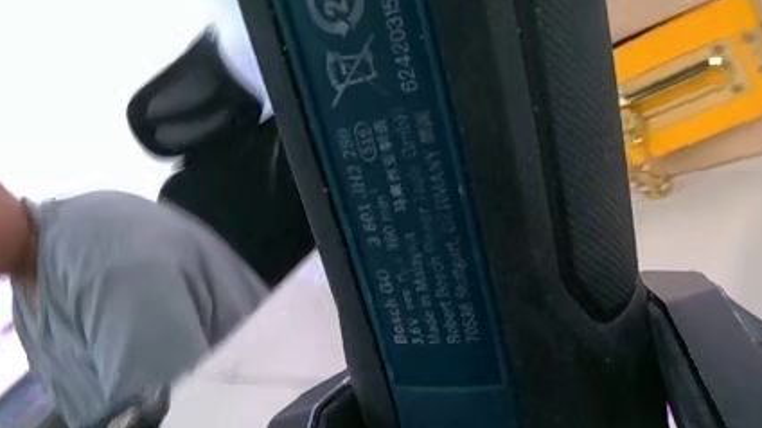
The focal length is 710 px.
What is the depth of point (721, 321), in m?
0.07
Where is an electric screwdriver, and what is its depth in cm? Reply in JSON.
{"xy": [428, 17], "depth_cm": 5.8}
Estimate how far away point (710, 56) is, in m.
0.37
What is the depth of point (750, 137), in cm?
38.6
